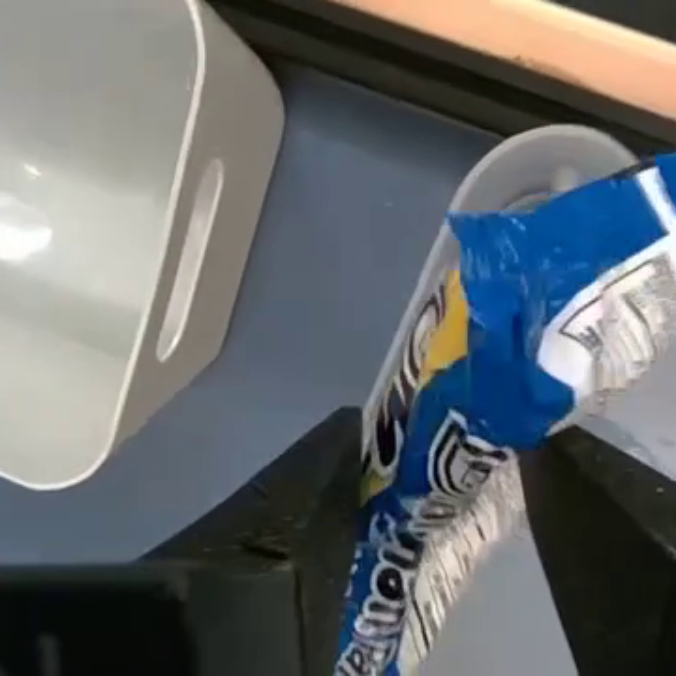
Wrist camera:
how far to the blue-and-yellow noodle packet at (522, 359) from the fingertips Estimated at 3.4cm.
